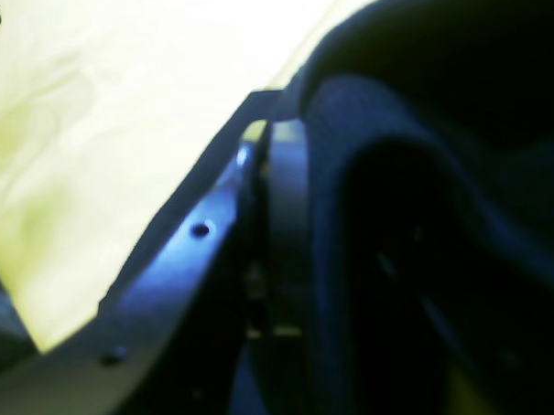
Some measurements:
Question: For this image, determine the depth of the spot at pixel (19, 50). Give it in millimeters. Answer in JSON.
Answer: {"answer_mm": 506}

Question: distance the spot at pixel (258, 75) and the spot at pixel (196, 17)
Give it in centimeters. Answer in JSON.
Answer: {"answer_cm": 10.0}

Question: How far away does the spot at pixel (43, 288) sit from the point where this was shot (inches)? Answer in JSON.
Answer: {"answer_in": 13.7}

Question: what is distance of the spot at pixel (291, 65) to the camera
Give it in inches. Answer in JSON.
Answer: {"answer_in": 13.1}

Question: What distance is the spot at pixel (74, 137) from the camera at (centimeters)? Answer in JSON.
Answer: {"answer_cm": 40.5}

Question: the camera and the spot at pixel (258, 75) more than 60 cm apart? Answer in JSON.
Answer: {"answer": false}

